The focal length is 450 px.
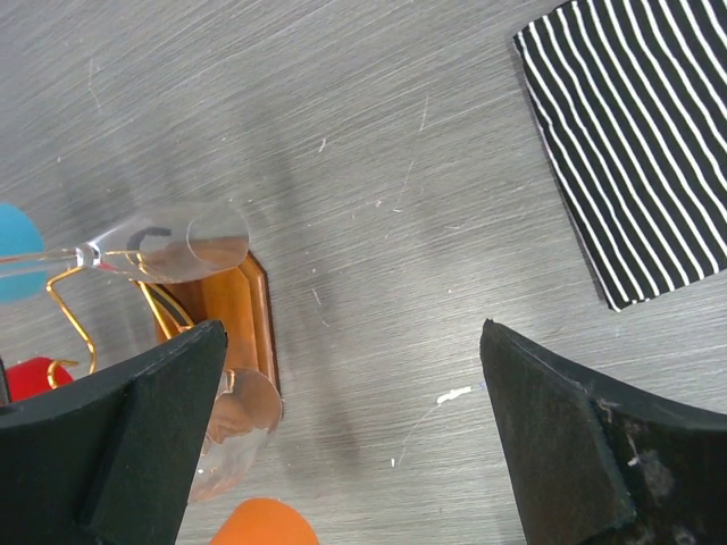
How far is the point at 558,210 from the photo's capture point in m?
0.342

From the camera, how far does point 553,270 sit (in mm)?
349

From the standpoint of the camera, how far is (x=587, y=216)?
0.327m

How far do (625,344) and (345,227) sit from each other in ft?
0.800

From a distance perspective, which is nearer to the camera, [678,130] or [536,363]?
[536,363]

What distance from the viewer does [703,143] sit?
0.296 metres

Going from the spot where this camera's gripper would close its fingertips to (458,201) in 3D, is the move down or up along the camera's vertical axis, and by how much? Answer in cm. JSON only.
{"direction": "up", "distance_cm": 8.0}

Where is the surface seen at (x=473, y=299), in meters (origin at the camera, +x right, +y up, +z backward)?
(0.096, -0.018, -0.372)

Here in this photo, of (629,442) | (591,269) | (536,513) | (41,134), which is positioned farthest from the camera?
(41,134)

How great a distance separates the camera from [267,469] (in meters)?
0.464

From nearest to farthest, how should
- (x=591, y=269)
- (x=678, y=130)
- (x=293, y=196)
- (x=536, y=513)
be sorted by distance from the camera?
(x=536, y=513) < (x=678, y=130) < (x=591, y=269) < (x=293, y=196)

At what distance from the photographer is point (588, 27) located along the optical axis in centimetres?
30.8

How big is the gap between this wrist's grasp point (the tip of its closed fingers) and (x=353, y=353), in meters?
0.269

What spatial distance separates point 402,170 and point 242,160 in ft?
0.508

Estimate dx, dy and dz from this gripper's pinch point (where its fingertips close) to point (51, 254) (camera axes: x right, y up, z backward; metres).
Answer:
(-0.140, 0.028, -0.056)

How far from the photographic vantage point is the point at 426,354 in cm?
39.2

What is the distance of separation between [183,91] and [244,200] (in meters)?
0.123

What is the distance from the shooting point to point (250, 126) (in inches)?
16.25

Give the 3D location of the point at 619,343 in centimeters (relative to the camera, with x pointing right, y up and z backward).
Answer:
(20.2, -5.1, -34.2)

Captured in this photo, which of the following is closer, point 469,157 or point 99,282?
point 469,157

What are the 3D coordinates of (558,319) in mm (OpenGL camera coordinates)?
(160, -33, -353)

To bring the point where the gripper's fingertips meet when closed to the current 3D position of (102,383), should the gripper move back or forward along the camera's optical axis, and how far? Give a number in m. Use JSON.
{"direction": "back", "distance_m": 0.058}

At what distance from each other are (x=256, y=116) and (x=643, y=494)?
412 millimetres

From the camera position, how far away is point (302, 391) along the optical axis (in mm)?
437

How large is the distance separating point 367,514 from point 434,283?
24.1cm

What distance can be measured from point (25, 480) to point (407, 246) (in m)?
0.338

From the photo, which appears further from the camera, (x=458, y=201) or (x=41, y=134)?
(x=41, y=134)
